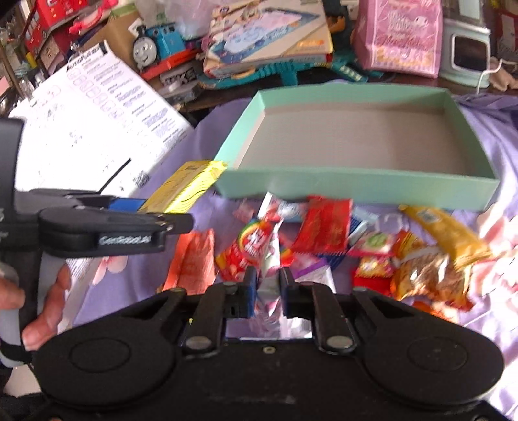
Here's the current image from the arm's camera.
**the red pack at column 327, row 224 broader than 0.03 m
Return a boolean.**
true

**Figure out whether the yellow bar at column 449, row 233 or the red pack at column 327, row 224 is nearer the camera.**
yellow bar

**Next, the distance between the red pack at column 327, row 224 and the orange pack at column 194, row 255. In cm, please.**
15.3

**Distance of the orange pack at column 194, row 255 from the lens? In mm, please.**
265

